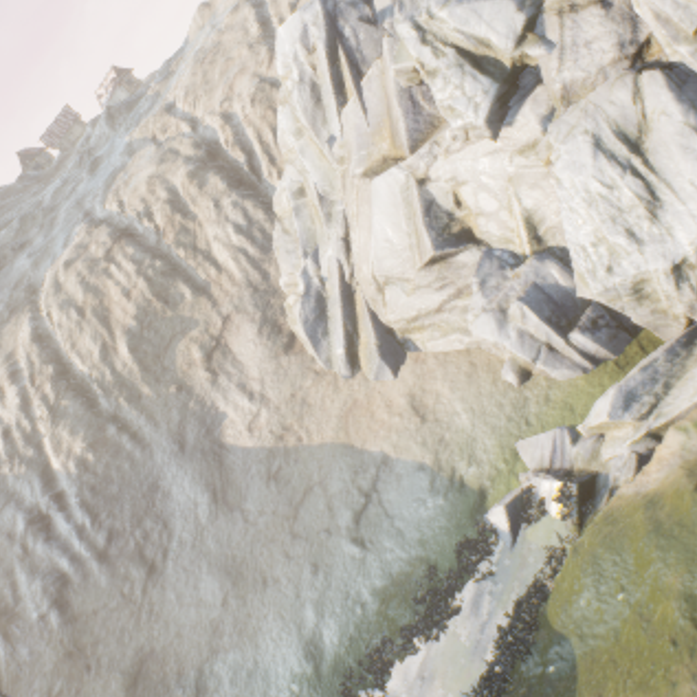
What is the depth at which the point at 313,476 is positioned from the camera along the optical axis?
29.1 m

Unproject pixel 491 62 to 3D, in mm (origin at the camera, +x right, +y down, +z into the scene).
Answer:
(4548, -9408, 23168)

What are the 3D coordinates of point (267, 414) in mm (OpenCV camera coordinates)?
(-3890, 2859, 32556)

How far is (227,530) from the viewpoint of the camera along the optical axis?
3033cm

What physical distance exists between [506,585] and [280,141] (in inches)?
946

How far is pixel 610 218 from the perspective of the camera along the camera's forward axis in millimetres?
20265

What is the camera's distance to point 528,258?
2352 cm

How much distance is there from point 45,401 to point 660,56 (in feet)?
117

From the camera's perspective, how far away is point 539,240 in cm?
2364

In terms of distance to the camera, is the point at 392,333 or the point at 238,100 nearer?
the point at 392,333

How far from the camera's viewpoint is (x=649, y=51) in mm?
19867

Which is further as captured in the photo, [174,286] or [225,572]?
[174,286]

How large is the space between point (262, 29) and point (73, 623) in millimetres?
38767

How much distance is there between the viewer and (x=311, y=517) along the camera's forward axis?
28063mm

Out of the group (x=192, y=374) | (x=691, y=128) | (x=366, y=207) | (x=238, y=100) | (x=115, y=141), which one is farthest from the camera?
(x=115, y=141)

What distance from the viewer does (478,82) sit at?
2321cm

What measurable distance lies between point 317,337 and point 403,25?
45.0 feet

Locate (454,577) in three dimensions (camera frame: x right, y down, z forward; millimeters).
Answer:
(2710, 6295, 22117)

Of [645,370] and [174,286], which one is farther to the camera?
[174,286]

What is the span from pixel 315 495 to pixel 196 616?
6.80 metres

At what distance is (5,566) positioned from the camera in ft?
114

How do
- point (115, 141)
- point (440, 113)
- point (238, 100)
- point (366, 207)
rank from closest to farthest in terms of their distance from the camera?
point (440, 113)
point (366, 207)
point (238, 100)
point (115, 141)

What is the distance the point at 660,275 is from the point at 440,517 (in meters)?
9.79
